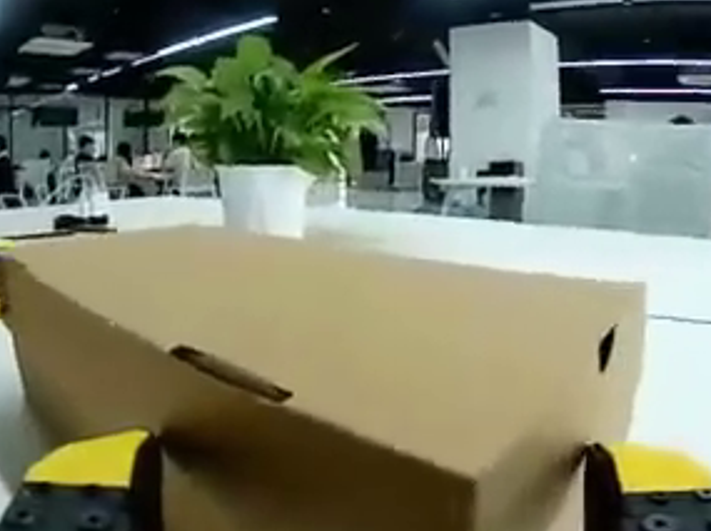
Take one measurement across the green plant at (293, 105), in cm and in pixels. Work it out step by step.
Physical span ≈ 36.0 cm
Edge pixels: (168, 94), (379, 114)
Apparent span = sqrt((379 - 168)^2 + (114 - 94)^2) = 212 px
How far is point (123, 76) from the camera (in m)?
5.56
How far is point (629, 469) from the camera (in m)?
0.09
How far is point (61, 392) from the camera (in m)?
0.19
